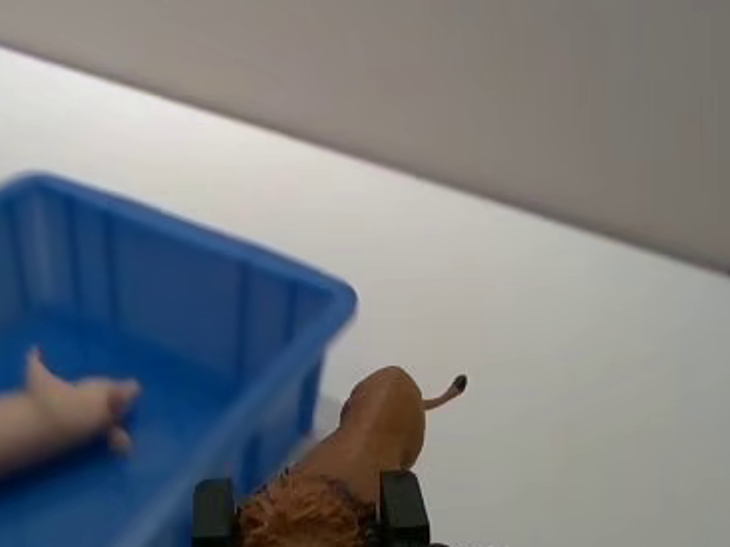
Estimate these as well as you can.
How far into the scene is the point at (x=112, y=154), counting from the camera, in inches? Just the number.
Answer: 21
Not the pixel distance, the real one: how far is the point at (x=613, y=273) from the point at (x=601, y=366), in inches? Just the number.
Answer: 4
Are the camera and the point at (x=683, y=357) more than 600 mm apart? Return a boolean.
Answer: False
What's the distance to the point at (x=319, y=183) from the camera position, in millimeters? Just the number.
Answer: 541
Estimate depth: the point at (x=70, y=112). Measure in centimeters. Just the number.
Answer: 58
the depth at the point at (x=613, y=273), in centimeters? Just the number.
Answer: 50
